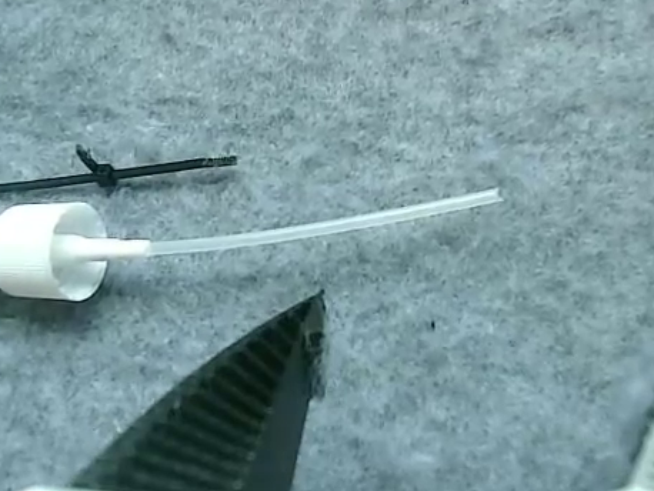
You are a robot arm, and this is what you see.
[request] Tell which is farther away: the surface at [30, 34] or the surface at [93, 257].
(A) the surface at [93, 257] (B) the surface at [30, 34]
[reply] B
[request] What distance is the surface at [537, 37] from the camera at?
(A) 22.8 centimetres (B) 33.8 centimetres (C) 15.3 centimetres (D) 10.3 centimetres
[reply] C
[request] what's the real distance the surface at [20, 386] to the surface at [187, 270]
(A) 4.9 centimetres (B) 3.1 centimetres
[reply] A
[request] Tell me the distance from the camera to the surface at [401, 487].
(A) 14.3 centimetres (B) 9.1 centimetres
[reply] A
[request] Looking at this photo, what's the depth of the surface at [187, 270]?
(A) 29.7 centimetres (B) 55.8 centimetres (C) 104.9 centimetres (D) 15.8 centimetres
[reply] D
[request] Depth of the surface at [60, 424] from the viewer?
(A) 7.3 centimetres (B) 15.7 centimetres
[reply] B
[request] How far does the surface at [30, 34] sit from the surface at [60, 424]?
(A) 18.3 centimetres (B) 10.3 centimetres
[reply] B
